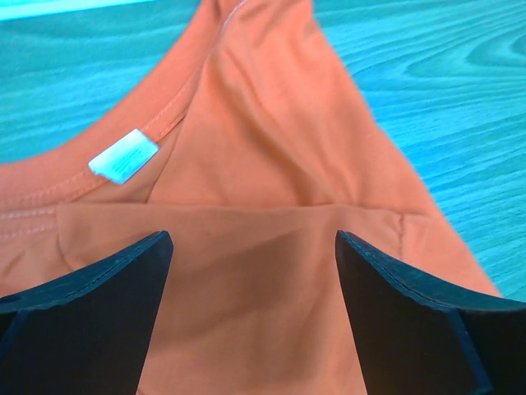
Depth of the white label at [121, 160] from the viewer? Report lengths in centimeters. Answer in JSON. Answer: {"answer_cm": 16.1}
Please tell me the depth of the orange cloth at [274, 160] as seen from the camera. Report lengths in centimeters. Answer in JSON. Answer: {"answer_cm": 18.0}
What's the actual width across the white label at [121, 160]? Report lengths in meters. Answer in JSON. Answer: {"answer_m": 0.017}
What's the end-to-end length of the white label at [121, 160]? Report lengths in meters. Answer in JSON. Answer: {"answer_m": 0.029}
